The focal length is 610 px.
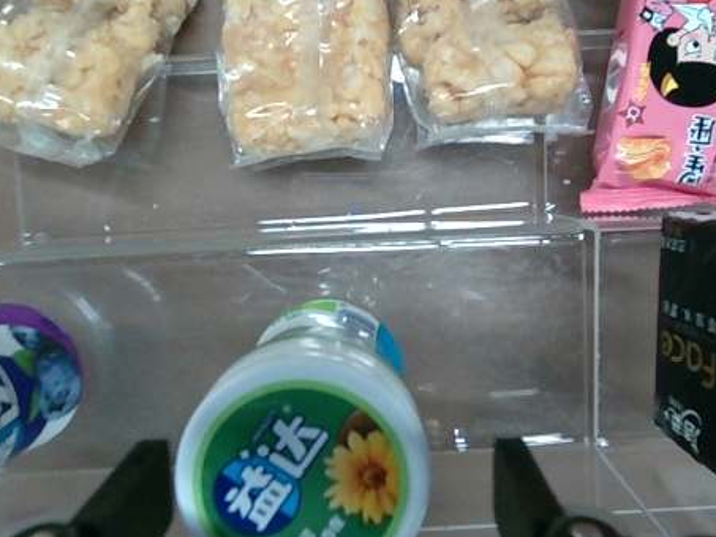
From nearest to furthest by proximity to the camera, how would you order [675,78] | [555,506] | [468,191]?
[555,506]
[675,78]
[468,191]

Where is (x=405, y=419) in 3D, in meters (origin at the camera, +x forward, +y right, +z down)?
(0.131, 0.010, 0.032)

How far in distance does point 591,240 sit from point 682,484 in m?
0.13

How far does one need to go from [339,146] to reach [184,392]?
5.70 inches

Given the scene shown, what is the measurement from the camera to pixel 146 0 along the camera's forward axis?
0.25 meters

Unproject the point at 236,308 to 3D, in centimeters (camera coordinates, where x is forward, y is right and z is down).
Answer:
(29.3, -5.8, 1.9)

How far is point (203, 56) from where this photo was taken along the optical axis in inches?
10.72

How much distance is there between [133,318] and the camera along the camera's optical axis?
0.968 ft

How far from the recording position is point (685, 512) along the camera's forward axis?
0.957 feet

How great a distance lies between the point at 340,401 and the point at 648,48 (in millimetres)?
180

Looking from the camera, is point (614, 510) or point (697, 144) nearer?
point (697, 144)

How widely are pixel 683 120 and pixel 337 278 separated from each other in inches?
6.31

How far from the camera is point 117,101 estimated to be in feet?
0.80

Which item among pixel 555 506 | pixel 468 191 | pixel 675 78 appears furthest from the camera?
pixel 468 191

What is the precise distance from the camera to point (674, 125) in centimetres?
22.2

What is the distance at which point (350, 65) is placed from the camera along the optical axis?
237mm

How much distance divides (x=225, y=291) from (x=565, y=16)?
0.635ft

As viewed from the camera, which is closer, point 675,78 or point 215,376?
point 675,78

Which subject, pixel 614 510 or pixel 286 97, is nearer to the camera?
pixel 286 97

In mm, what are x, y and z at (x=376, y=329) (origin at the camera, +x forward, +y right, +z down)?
(194, 6, 19)

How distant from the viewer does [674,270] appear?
0.614ft

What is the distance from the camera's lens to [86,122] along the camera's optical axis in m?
0.23

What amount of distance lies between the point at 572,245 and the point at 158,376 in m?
0.21
